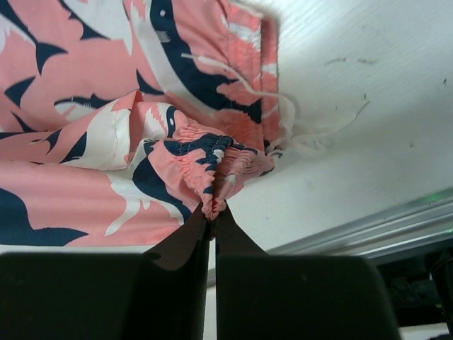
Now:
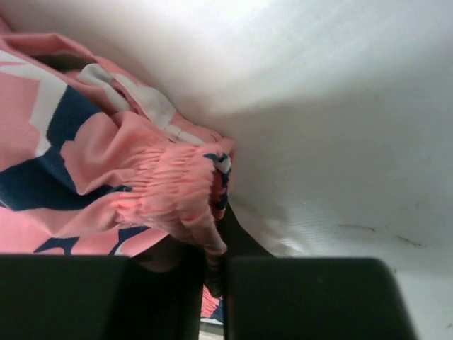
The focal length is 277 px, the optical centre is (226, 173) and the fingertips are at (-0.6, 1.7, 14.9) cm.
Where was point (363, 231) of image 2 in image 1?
[338, 63]
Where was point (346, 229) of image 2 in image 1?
[328, 66]
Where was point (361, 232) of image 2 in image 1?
[337, 65]
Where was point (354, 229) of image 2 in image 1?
[333, 64]
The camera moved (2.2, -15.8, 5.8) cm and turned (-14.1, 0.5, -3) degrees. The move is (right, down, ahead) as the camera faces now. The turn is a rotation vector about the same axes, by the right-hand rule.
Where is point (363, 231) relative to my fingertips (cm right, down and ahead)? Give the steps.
In image 1: (338, 63)
Lens distortion: small
With the camera's turn undone = (338, 63) rotated by (14.1, -0.5, 3) degrees = (359, -18)
Disparity in y = -18 - 231 = -249 px
Pixels from centre = -18 - 173 = -191 px
Depth = (focal length · move down - pixels from centre · move ahead) / disparity = (277 · (-15.8) - (-191) · 5.8) / (-249) = (-4376.6 - (-1107.8)) / (-249) = -3268.8 / (-249) = 13.1 cm
Right of the camera = (x - centre x) · depth / focal length = (363 - 226) · 13.1 / 277 = 6.5 cm
Down from the camera = (y - centre y) · depth / focal length = (231 - 173) · 13.1 / 277 = 2.7 cm
Offset = (right, down, depth) - fingertips = (6.5, 2.7, 13.1) - (-0.6, 1.7, 14.9) = (7.1, 1.0, -1.8) cm
Between the fingers? no
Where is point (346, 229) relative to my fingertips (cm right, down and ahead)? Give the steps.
In image 1: (328, 66)
Lens distortion: small
With the camera's turn undone = (328, 66) rotated by (14.1, -0.5, 3) degrees = (347, -15)
Disparity in y = -15 - 229 = -244 px
Pixels from centre = -15 - 173 = -188 px
Depth = (focal length · move down - pixels from centre · move ahead) / disparity = (277 · (-15.8) - (-188) · 5.8) / (-244) = (-4376.6 - (-1090.4)) / (-244) = -3286.2 / (-244) = 13.5 cm
Right of the camera = (x - centre x) · depth / focal length = (346 - 226) · 13.5 / 277 = 5.8 cm
Down from the camera = (y - centre y) · depth / focal length = (229 - 173) · 13.5 / 277 = 2.7 cm
Offset = (right, down, depth) - fingertips = (5.8, 2.7, 13.5) - (-0.6, 1.7, 14.9) = (6.4, 1.0, -1.4) cm
Between the fingers? no
